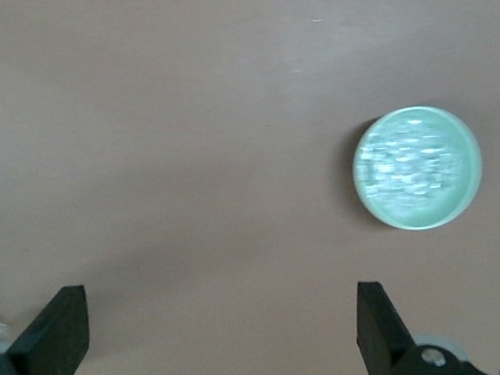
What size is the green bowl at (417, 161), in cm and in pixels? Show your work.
Physical size ~ 13.8 cm
Opposite edges: (354, 167), (480, 167)
Apparent size = 480 - 354 = 126 px
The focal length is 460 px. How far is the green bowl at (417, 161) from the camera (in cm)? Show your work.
Depth = focal length * physical size / apparent size = 460 * 13.8 / 126 = 50.4 cm
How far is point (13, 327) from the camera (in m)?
0.537
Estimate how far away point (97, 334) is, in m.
0.541
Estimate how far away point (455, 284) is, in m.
0.554
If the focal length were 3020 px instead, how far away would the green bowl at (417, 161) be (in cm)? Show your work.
Depth = focal length * physical size / apparent size = 3020 * 13.8 / 126 = 330.8 cm
